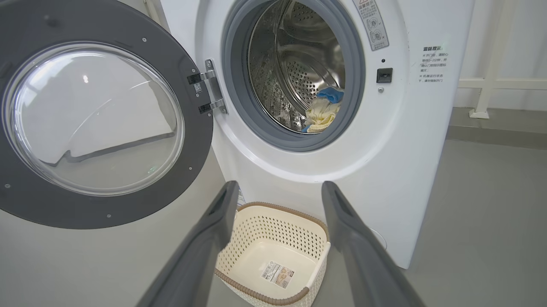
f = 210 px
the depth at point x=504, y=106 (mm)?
Somewhere near 897 mm.

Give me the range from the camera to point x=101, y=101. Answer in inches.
14.9 in from the camera.

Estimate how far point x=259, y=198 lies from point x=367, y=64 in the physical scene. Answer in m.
Somewhere around 0.484 m.

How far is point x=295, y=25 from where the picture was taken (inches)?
Depth: 26.1 in.

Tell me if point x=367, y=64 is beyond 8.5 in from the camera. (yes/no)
Yes

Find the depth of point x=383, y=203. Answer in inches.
Approximately 16.4 in.

